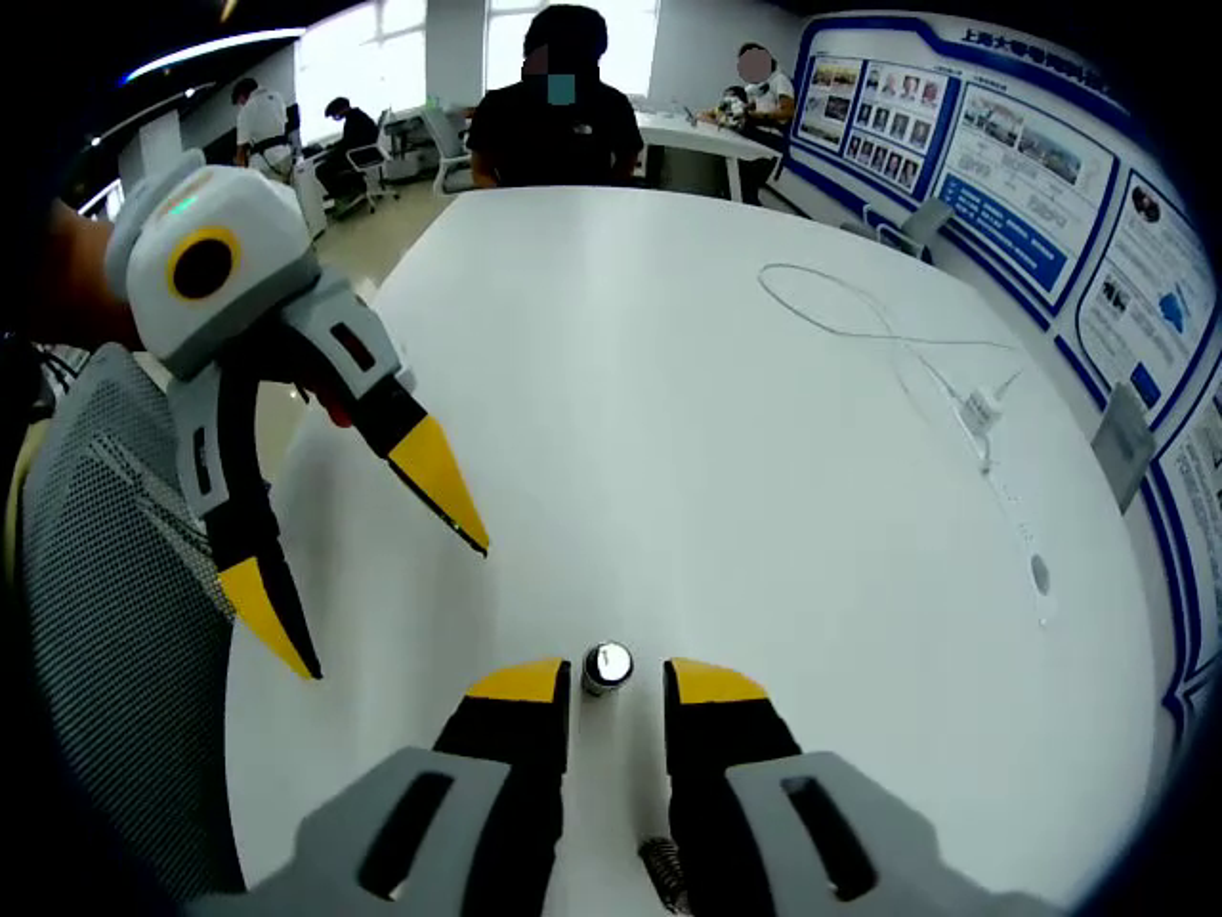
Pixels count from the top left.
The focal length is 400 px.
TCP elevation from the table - 1.7 inches
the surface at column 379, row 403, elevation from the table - 3.6 inches
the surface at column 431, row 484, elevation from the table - 3.0 inches
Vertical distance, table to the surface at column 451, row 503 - 2.9 inches
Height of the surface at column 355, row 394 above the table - 3.8 inches
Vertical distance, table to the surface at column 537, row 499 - 0.0 inches
